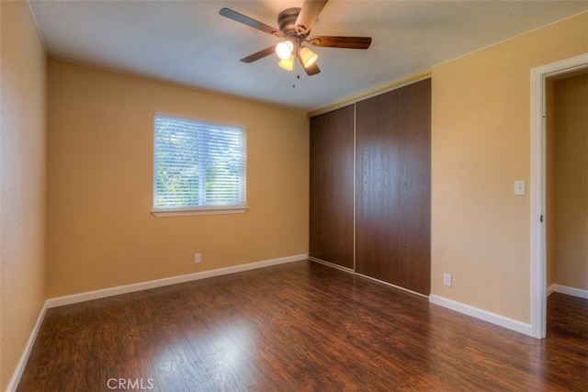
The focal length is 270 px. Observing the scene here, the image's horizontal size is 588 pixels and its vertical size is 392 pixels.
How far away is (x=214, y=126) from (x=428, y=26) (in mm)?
2711

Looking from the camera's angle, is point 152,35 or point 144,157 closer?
point 152,35

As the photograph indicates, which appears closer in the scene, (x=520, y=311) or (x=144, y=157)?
(x=520, y=311)

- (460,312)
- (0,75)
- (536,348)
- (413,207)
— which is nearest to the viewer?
(0,75)

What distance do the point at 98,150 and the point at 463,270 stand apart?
13.1ft

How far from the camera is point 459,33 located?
7.38ft

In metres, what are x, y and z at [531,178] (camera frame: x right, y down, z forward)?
(1.94, -0.14, 2.22)

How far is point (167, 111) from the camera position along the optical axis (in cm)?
335

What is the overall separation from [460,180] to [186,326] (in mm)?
2901

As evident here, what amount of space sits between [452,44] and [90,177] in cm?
380

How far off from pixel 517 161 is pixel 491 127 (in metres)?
0.38

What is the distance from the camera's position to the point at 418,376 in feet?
5.71

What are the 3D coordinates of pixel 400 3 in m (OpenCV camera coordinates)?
(0.73, -1.33, 1.87)

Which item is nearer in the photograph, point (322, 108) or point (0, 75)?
point (0, 75)

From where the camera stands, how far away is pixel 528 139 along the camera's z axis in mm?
2238

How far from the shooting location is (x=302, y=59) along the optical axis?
210 cm

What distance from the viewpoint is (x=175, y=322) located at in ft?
8.02

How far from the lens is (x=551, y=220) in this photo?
128 inches

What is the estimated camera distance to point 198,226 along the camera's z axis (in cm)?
362

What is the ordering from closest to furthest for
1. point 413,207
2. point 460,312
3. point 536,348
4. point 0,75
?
1. point 0,75
2. point 536,348
3. point 460,312
4. point 413,207

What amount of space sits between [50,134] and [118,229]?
1.14 metres

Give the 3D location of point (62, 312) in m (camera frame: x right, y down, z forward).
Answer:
(-2.23, 1.12, 2.62)

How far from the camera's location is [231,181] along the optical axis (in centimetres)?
394
